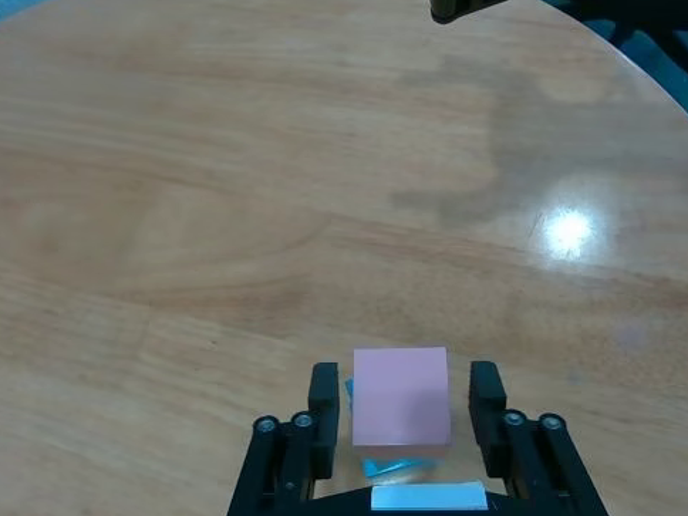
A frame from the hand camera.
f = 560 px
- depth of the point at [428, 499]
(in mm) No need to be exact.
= 107
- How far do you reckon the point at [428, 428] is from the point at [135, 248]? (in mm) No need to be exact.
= 211
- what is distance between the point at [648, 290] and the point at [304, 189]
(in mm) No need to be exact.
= 187
